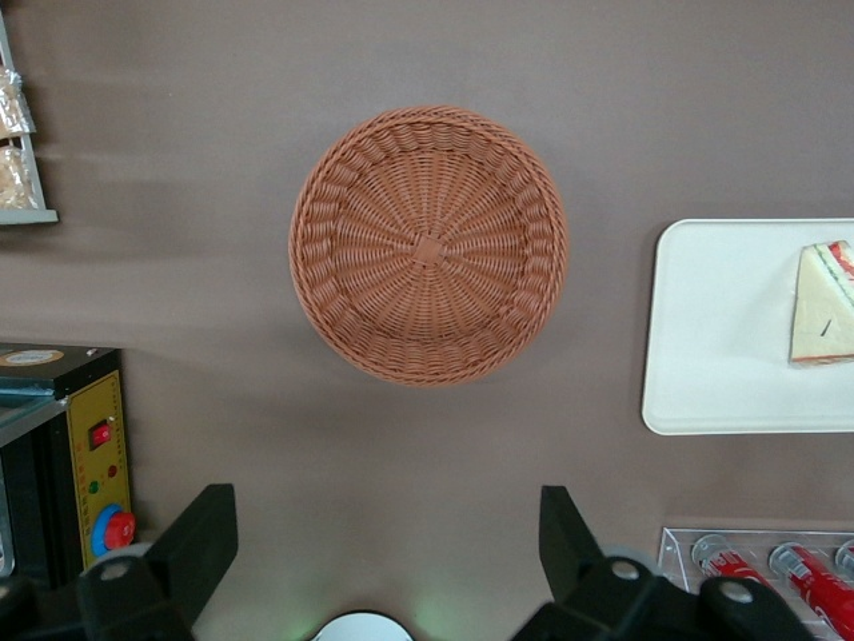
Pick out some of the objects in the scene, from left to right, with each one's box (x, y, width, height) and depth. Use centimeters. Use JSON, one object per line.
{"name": "gray rack", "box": [0, 13, 59, 213], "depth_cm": 56.3}
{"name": "black yellow toaster oven", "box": [0, 343, 135, 246], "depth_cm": 53.7}
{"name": "round wicker basket", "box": [290, 105, 278, 281], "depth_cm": 58.5}
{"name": "white rectangular tray", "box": [642, 219, 212, 216], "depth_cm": 61.2}
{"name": "red soda can", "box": [691, 534, 79, 54], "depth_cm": 67.9}
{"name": "red soda can", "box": [769, 544, 85, 97], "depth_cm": 59.0}
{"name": "cake slice", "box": [790, 240, 64, 125], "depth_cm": 61.8}

